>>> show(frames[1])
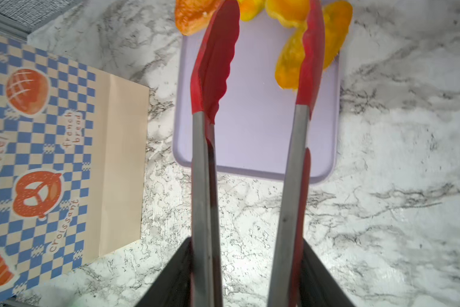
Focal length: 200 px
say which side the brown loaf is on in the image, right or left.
left

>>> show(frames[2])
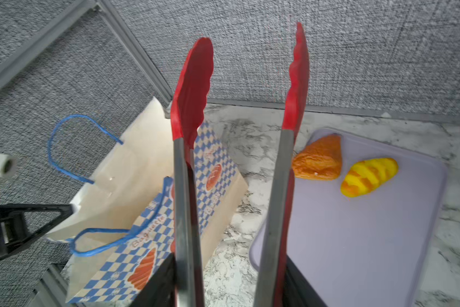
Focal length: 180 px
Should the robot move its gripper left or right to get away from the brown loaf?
left

